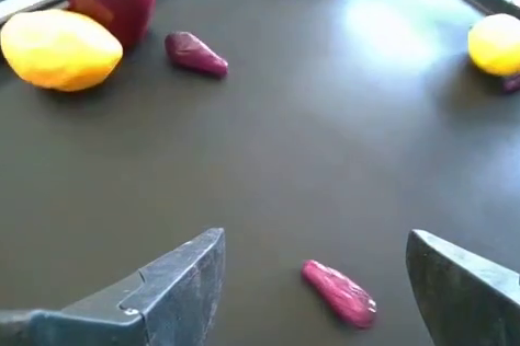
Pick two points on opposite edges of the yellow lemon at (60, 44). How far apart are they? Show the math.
True size ≈ 5.7 cm
Edge pixels: (54, 89), (66, 11)
Size in pixels = √((66 - 54)² + (89 - 11)²) = 79 px
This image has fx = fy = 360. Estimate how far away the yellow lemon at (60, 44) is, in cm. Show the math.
Depth = focal length × true size / size in pixels = 360 × 5.7 / 79 = 26.0 cm
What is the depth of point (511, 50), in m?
0.351
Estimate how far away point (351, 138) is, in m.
0.319
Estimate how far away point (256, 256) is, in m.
0.258
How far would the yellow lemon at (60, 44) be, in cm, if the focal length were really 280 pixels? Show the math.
Depth = focal length × true size / size in pixels = 280 × 5.7 / 79 = 20.2 cm
